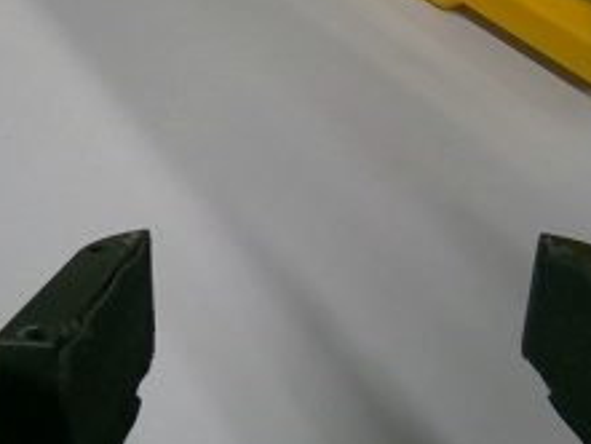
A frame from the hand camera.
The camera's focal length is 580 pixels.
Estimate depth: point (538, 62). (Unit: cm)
22 cm
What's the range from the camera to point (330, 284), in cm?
19 cm
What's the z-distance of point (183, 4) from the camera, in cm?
27 cm
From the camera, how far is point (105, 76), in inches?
10 in
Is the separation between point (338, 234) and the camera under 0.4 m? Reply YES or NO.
YES
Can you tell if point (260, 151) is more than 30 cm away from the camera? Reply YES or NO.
NO
